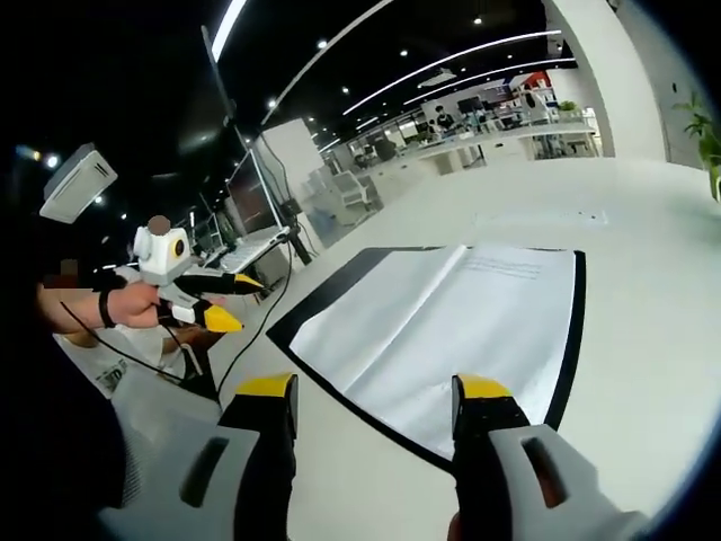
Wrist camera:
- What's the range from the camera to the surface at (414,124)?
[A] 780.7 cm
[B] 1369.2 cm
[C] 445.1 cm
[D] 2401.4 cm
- C
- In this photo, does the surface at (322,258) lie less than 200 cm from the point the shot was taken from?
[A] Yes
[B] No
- A
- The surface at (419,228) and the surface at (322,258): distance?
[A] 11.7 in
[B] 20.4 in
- A
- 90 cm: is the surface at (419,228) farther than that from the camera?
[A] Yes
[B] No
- B
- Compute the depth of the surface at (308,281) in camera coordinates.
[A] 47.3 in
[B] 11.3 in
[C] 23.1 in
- C
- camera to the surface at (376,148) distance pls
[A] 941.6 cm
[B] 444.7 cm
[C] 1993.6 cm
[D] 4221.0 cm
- B
